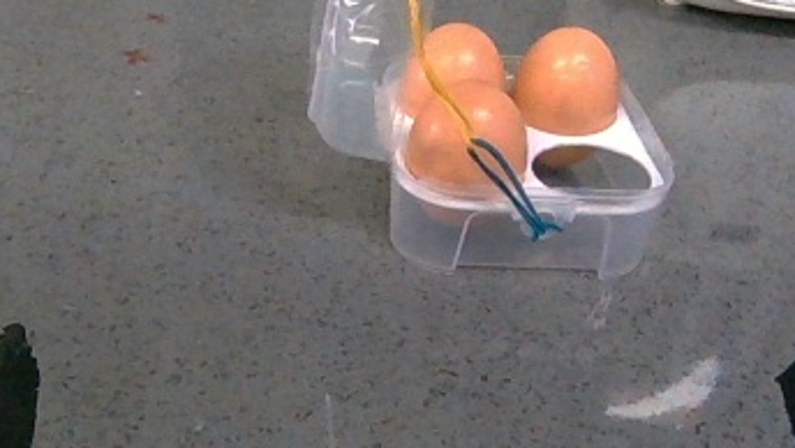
The top egg @ (569, 81) is roughly 4.0 cm across.
